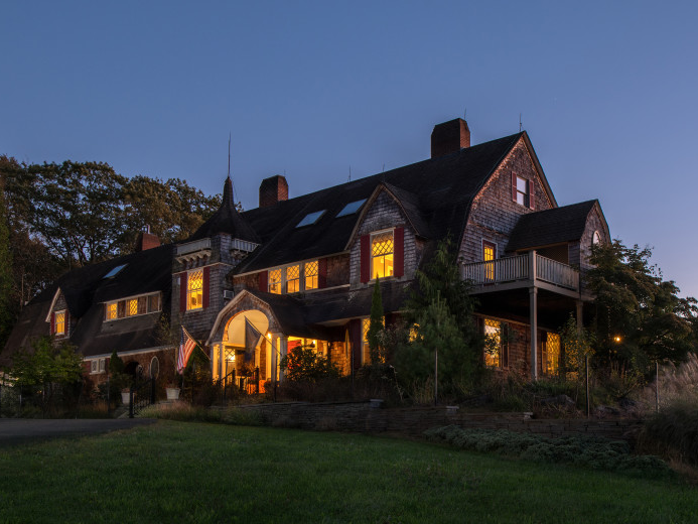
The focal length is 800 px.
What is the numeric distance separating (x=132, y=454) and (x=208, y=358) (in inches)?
625

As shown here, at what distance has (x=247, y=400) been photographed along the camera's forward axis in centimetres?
2252

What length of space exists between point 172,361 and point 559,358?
15006 mm

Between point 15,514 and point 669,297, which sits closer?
point 15,514

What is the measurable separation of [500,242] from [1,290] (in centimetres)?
2948

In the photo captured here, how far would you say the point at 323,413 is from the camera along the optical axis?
63.1 ft

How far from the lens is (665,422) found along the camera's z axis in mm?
12351

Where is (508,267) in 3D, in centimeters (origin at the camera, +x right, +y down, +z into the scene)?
(464, 16, 2324)

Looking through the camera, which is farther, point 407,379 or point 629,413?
point 407,379

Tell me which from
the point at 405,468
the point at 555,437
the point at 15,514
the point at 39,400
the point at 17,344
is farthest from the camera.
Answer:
the point at 17,344

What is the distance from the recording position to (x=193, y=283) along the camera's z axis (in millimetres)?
32303

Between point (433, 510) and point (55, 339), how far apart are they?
114 ft

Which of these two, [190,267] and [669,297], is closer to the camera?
[669,297]

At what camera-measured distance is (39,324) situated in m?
41.7

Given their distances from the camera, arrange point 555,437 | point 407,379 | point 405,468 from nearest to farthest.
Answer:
point 405,468
point 555,437
point 407,379

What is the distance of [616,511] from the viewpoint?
901 centimetres

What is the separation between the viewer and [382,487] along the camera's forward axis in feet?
33.2

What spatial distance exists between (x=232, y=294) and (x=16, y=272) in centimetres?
2765

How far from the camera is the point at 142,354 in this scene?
3385cm

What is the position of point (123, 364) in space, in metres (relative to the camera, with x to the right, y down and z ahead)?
(-9.45, 4.28, 33.52)

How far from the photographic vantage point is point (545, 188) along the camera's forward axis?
30.5 m

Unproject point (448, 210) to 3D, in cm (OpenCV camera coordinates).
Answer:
(328, -171, 2624)

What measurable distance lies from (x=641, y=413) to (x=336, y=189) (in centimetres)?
2221
